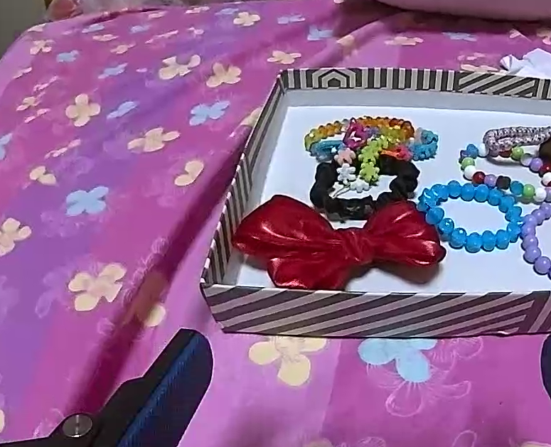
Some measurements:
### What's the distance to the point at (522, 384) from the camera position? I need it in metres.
It's 0.170 metres away.

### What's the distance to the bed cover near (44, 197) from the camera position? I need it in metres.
It's 0.331 metres away.

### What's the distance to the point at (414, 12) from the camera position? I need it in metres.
It's 0.537 metres away.

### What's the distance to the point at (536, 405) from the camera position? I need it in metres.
It's 0.160 metres away.

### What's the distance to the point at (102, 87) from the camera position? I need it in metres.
It's 0.474 metres away.

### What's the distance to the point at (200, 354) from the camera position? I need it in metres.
It's 0.113 metres away.

